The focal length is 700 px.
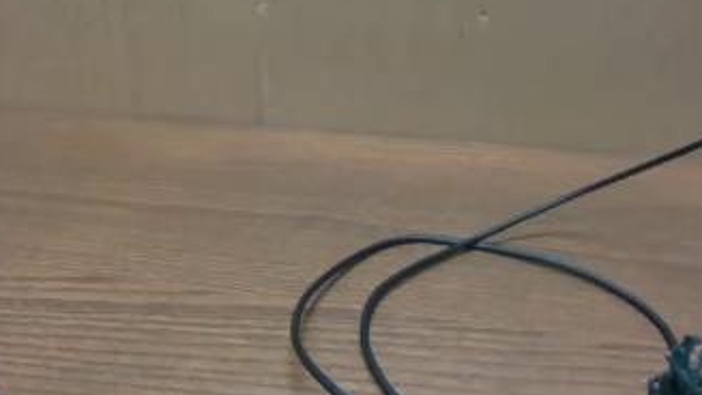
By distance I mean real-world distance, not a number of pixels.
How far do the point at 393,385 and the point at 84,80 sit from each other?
46.0 centimetres

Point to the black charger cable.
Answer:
[295,320]

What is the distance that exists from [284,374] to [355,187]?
211mm

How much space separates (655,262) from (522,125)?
0.190m

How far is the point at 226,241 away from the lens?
1.575ft

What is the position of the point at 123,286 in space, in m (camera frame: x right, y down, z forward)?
(-0.141, 0.055, 0.430)

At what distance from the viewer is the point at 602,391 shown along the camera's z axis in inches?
14.44

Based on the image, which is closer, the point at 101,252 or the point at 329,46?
the point at 101,252

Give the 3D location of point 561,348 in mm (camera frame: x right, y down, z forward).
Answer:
(114, 82, 393)

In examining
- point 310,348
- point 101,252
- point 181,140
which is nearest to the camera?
point 310,348

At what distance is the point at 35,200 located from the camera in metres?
0.522

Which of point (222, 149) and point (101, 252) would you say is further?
point (222, 149)

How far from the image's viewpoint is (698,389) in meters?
0.088

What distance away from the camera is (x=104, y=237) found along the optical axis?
47.9 cm

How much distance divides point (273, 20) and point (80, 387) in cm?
36.7

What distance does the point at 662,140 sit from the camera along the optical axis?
60.9cm

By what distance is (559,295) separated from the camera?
437mm

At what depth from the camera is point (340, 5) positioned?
1.957 ft
